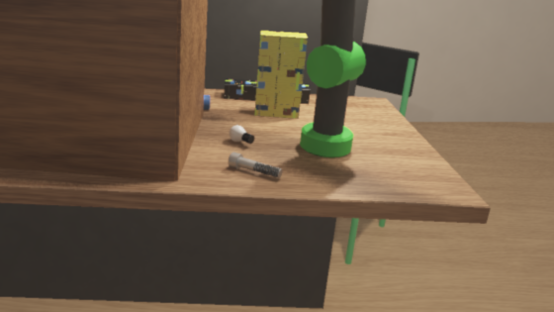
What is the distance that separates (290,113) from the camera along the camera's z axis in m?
1.03

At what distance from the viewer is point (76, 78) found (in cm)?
66.5

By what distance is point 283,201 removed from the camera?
723 millimetres

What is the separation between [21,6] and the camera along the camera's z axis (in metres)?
0.62

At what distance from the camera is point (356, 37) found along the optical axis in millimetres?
1474

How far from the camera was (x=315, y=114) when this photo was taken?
868 mm

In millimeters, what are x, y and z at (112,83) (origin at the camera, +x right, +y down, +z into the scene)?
(-229, -100, 669)

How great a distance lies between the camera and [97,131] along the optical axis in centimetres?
69.8

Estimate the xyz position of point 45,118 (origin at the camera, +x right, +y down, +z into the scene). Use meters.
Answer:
(-0.334, -0.054, 0.688)

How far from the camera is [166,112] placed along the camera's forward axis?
68.7cm

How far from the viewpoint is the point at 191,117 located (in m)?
0.82

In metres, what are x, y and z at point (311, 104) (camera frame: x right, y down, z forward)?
(0.077, -0.117, 1.128)
